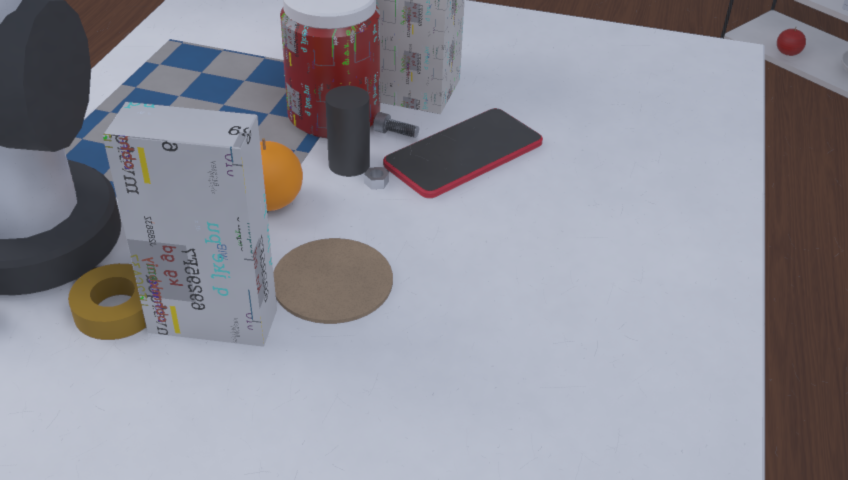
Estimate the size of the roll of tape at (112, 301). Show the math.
True size ≈ 4.8 cm
Opposite edges: (71, 311), (139, 296)
Apparent size = sqrt((139 - 71)^2 + (311 - 296)^2) = 70 px
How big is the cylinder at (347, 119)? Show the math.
True size ≈ 7.9 cm
Opposite edges: (347, 86), (347, 176)
Apparent size = 176 - 86 = 90 px
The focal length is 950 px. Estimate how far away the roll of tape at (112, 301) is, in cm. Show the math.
Distance from the camera = focal length * true size / apparent size = 950 * 4.8 / 70 = 65.1 cm
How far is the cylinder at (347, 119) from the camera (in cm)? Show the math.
Distance from the camera = focal length * true size / apparent size = 950 * 7.9 / 90 = 83.4 cm
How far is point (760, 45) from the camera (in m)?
1.054
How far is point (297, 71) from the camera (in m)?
0.850
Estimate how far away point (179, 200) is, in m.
0.608
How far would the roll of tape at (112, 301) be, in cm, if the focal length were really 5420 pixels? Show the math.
Distance from the camera = focal length * true size / apparent size = 5420 * 4.8 / 70 = 371.7 cm
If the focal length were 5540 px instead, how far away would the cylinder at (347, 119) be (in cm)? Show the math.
Distance from the camera = focal length * true size / apparent size = 5540 * 7.9 / 90 = 486.3 cm
